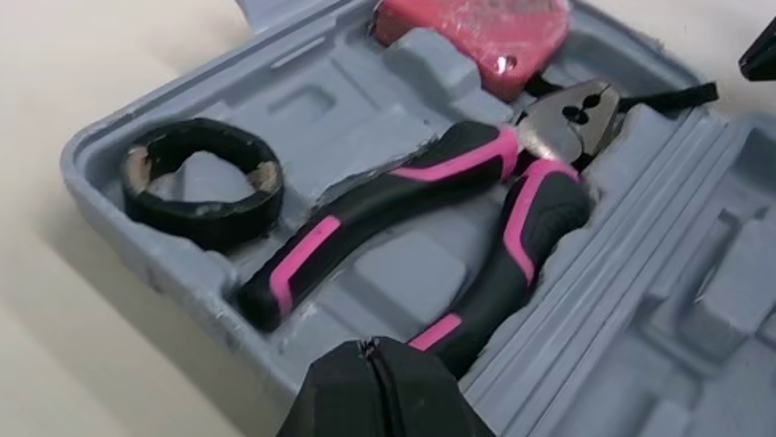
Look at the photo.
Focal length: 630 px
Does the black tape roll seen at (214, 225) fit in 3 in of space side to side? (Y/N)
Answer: Y
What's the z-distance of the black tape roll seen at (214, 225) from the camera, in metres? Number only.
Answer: 0.156
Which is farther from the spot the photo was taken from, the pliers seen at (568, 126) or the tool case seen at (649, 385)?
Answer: pliers
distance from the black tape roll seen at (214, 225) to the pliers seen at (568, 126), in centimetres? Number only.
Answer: 12.4
